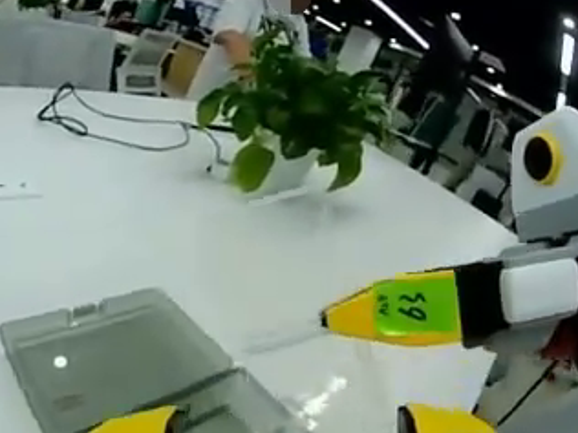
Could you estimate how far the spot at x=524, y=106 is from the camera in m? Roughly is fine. 4.69 m
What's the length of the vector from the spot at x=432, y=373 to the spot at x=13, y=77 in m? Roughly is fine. 1.18 m
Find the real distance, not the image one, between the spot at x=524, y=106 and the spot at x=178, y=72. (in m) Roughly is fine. 4.75 m
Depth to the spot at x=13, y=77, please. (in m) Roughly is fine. 0.82 m
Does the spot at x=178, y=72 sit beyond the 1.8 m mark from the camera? yes
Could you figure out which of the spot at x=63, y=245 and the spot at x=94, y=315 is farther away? the spot at x=63, y=245
